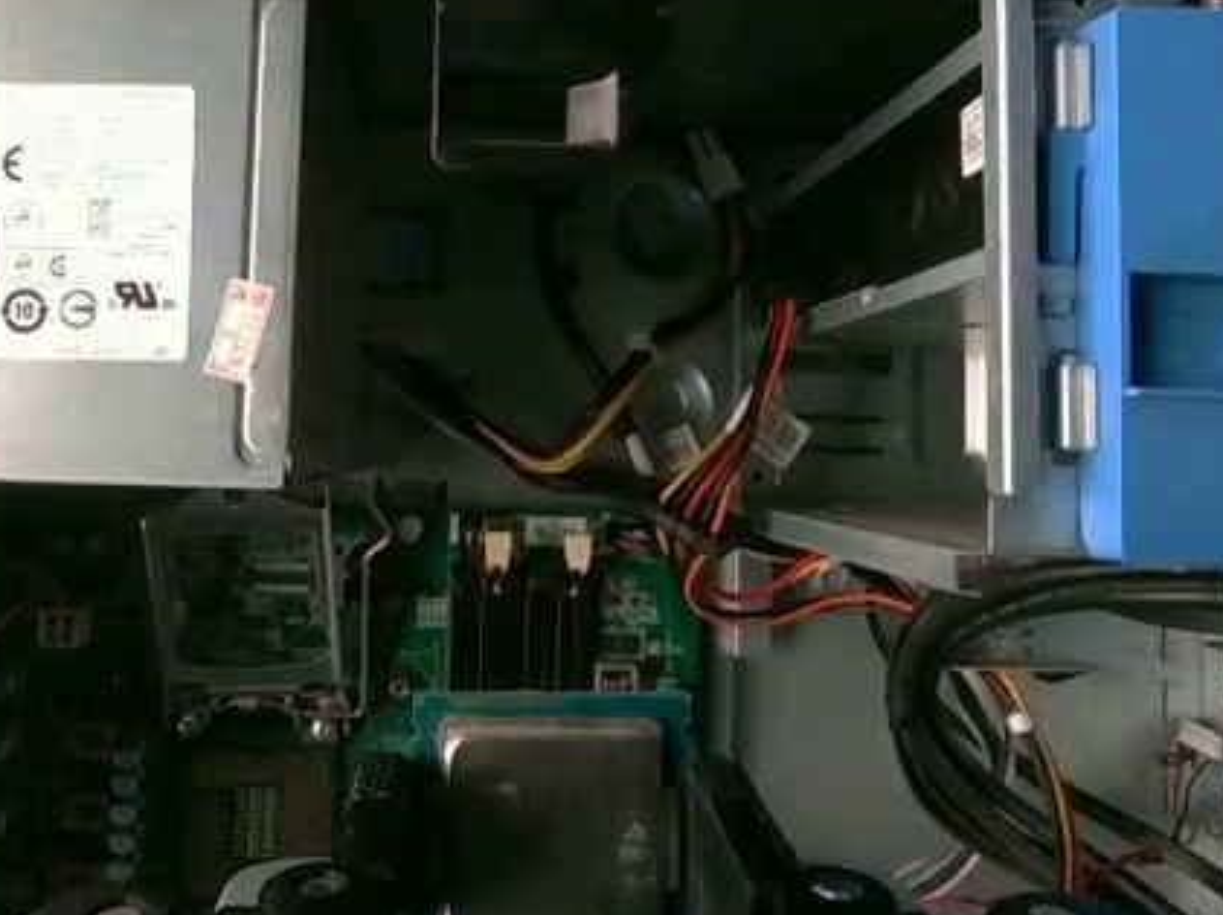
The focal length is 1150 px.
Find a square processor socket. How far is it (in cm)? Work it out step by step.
Position in the image: (559, 823)
Opposite edges: (448, 840), (666, 840)
Size in the image = 666 − 448 = 218 px
True size ≈ 2.9 cm
Distance = focal length × true size / size in the image = 1150 × 2.9 / 218 = 15.3 cm
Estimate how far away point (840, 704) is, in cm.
32.6
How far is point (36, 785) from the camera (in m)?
0.303
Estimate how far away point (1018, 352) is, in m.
0.168
